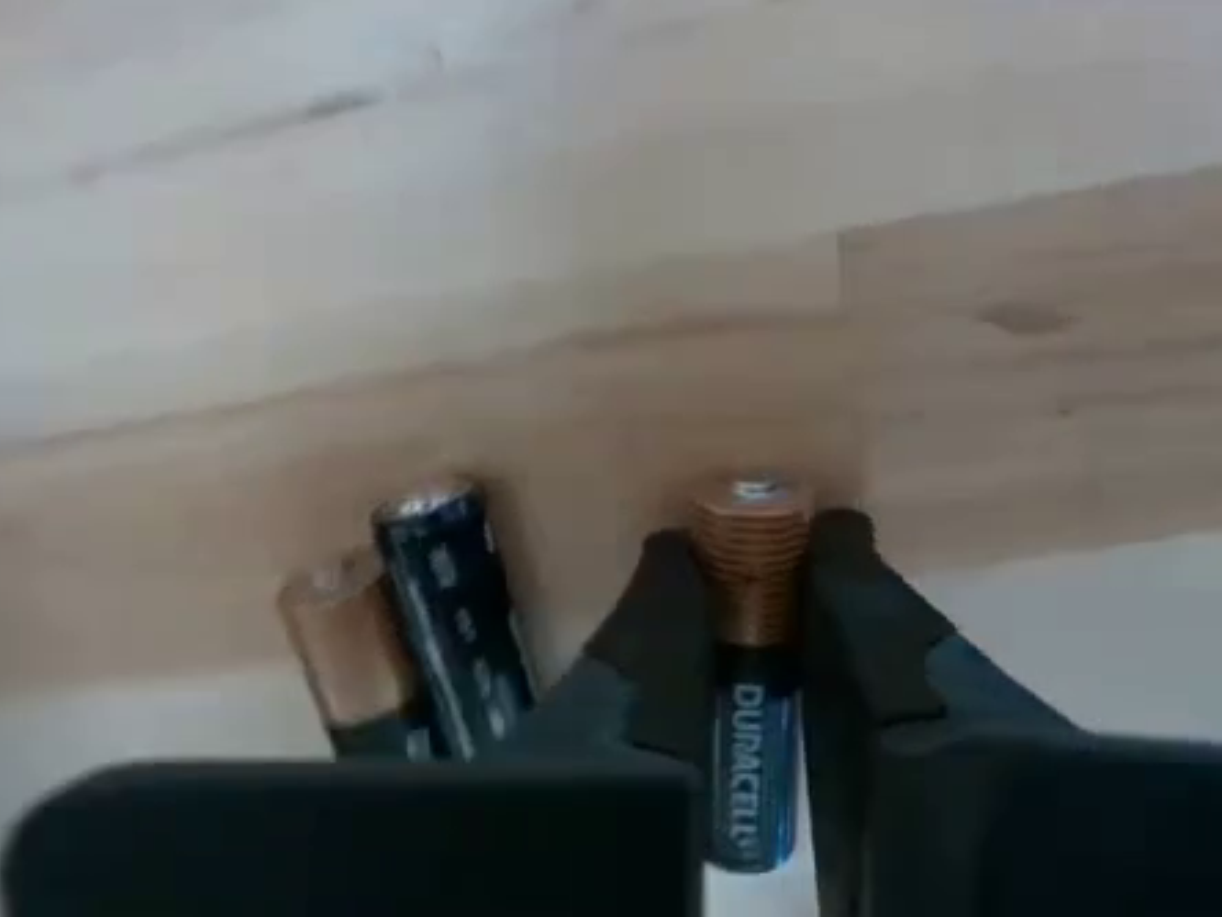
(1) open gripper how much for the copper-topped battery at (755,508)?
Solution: Roughly 1.0 centimeters
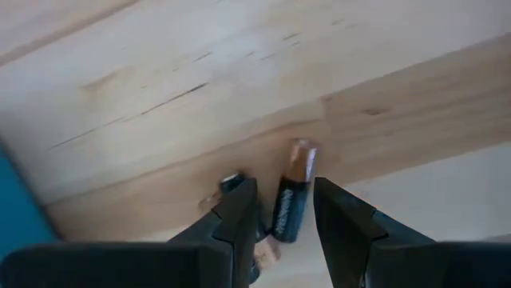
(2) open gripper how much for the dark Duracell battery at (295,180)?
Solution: Roughly 1.3 centimeters
